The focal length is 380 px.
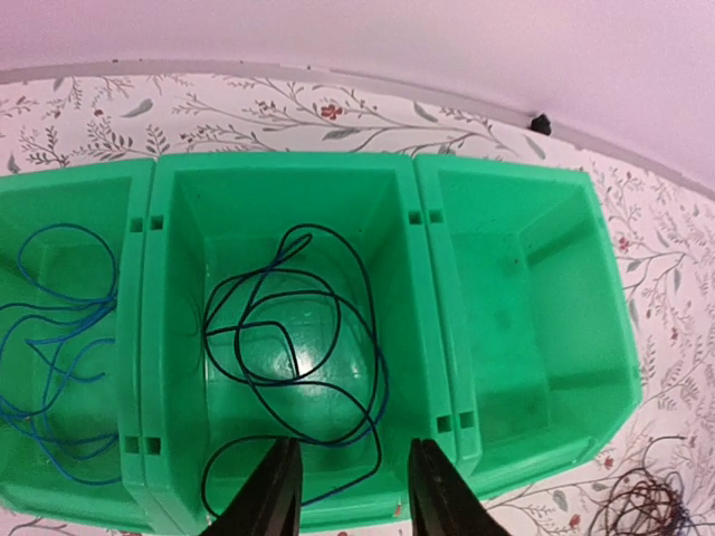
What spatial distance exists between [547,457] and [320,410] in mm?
134

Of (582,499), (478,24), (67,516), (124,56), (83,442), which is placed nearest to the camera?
(67,516)

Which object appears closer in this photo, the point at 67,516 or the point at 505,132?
the point at 67,516

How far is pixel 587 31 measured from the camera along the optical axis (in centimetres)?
23.5

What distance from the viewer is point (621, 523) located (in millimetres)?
207

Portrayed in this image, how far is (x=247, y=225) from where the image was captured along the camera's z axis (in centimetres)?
20.5

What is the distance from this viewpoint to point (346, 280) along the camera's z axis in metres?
0.230

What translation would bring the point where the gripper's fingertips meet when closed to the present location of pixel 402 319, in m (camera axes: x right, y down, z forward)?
(0.022, -0.026, 0.076)

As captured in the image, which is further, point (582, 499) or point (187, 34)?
point (187, 34)

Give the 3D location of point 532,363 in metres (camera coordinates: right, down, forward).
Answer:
(0.122, 0.069, 0.236)

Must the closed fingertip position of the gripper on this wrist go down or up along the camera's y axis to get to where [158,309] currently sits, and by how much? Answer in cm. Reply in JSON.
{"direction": "up", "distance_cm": 3.4}

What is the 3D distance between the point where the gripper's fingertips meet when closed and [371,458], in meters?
0.120

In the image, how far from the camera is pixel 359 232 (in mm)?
222

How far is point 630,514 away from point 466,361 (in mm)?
258

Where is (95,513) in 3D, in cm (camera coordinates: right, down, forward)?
(-12.9, 12.5, 13.1)

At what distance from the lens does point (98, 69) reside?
272 mm

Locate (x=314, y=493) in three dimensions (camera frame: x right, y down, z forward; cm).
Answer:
(-1.9, 11.2, 16.2)

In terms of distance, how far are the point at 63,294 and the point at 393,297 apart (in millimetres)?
204

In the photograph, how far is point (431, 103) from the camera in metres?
0.308

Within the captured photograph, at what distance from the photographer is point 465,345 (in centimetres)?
15.0

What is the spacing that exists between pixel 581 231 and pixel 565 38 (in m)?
0.180

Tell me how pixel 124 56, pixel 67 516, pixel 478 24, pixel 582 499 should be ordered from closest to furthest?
pixel 67 516 < pixel 582 499 < pixel 478 24 < pixel 124 56

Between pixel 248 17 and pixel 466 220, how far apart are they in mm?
233

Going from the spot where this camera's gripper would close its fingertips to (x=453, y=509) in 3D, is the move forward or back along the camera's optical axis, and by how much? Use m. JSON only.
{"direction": "back", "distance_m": 0.032}

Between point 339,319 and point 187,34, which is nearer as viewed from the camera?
point 339,319

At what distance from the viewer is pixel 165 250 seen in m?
0.141

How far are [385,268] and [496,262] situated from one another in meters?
0.104
